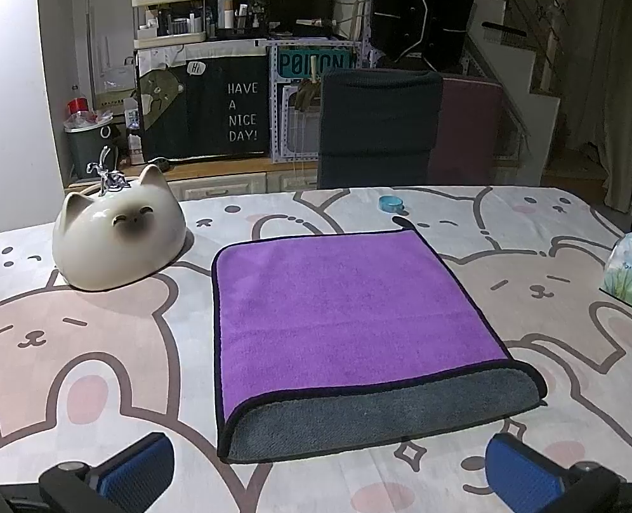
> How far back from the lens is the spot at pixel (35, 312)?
About 50.0 centimeters
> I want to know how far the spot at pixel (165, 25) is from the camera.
About 192.6 centimeters
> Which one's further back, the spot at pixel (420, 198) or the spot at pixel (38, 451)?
The spot at pixel (420, 198)
